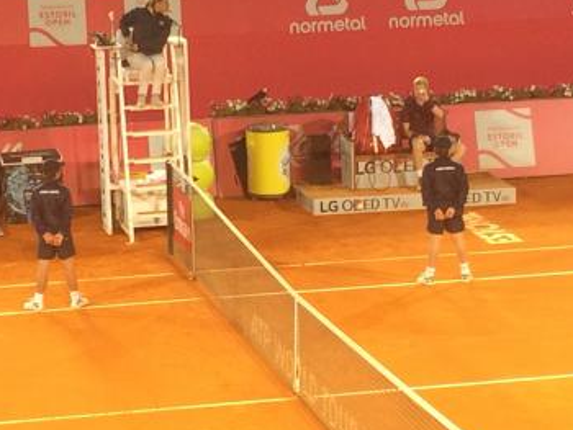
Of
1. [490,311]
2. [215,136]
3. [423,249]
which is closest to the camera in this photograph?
[490,311]

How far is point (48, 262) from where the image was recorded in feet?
57.8

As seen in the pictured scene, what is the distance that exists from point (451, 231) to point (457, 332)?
1988 millimetres

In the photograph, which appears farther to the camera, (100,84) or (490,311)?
(100,84)

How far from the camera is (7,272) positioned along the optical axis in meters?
19.7

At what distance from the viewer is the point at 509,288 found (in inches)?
713

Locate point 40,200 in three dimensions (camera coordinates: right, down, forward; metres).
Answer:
(-2.68, -0.16, 17.34)

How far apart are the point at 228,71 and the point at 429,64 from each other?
329cm

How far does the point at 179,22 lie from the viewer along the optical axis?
24.6 metres

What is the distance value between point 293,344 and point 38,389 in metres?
2.41

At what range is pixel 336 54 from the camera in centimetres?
2537

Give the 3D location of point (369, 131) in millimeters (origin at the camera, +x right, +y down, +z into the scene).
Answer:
(1210, -1222, 23426)

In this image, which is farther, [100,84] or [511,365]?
[100,84]

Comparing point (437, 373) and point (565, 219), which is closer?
point (437, 373)

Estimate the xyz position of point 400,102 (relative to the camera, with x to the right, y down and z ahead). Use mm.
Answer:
(1726, -1714, 24283)

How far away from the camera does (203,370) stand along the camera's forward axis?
1514cm

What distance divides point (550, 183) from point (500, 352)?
945 cm

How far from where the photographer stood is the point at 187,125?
2102 centimetres

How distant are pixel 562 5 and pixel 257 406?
45.7 feet

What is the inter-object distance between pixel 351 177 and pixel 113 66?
161 inches

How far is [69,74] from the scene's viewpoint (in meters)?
24.4

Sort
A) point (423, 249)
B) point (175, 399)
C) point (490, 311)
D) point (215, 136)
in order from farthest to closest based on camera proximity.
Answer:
point (215, 136) > point (423, 249) > point (490, 311) > point (175, 399)

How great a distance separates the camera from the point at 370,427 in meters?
12.0
